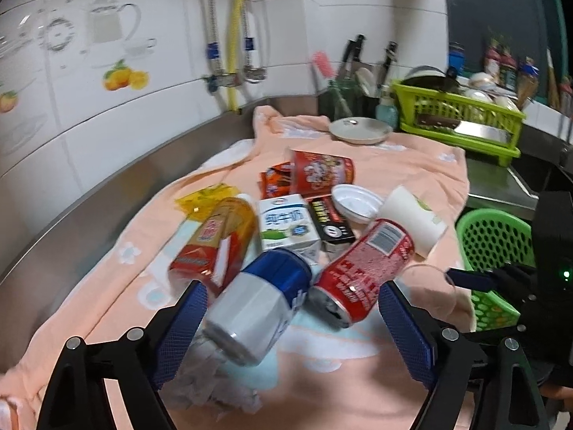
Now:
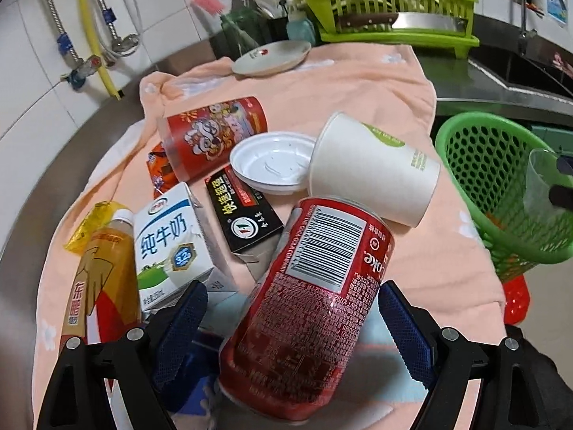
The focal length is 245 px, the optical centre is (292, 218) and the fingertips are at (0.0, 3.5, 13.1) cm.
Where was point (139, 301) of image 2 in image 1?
[261, 244]
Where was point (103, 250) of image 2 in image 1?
[238, 210]
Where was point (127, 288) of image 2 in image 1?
[247, 237]
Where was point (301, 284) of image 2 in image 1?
[372, 248]
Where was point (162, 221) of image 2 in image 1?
[284, 210]
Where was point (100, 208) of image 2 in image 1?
[222, 186]
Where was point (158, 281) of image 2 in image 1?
[279, 237]
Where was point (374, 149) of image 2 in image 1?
[416, 210]
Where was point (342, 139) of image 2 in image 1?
[400, 200]
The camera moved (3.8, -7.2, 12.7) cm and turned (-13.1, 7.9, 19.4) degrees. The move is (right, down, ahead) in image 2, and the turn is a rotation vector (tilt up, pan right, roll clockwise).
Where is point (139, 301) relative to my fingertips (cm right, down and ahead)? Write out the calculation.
Same point in image 1: (261, 244)
Lens distortion: too large to triangulate
Depth by eye: about 16.7 cm
Right of the camera: about -12.8 cm
Down from the camera: about 7.0 cm
From the fingertips = (right, down, depth) - fingertips = (-12.8, 7.0, 16.7) - (0.0, 3.5, 13.1) = (-12.8, 3.5, 3.6) cm
Between the fingers? no
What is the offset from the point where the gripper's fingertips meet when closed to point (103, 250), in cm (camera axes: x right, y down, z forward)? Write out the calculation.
Same point in image 1: (238, 210)
Lens distortion: too large to triangulate
Depth by eye: about 15.6 cm
Right of the camera: about -15.6 cm
Down from the camera: about 2.7 cm
From the fingertips = (right, down, depth) - fingertips = (-15.6, 2.7, 15.6) - (0.0, 3.5, 13.1) = (-15.6, -0.8, 2.5) cm
Between the fingers? no
